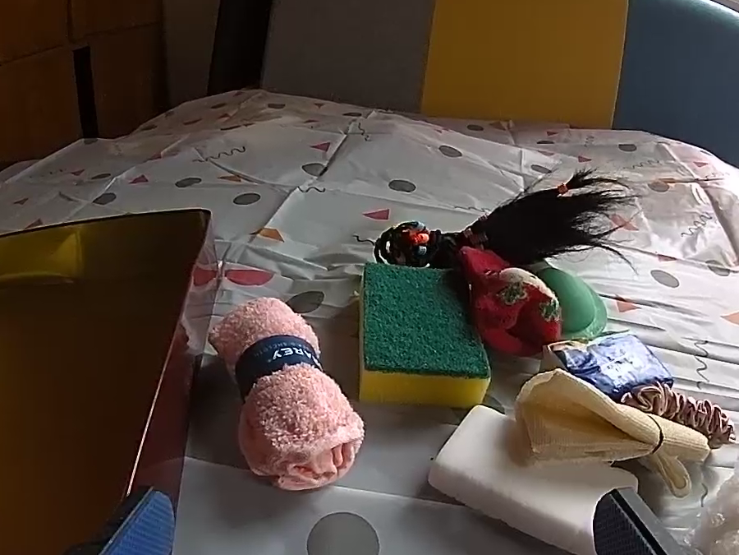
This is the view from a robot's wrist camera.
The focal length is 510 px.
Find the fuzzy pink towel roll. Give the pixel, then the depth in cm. column 286, row 395, 22.2 centimetres
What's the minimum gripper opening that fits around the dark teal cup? I can't tell, because I don't see any dark teal cup.
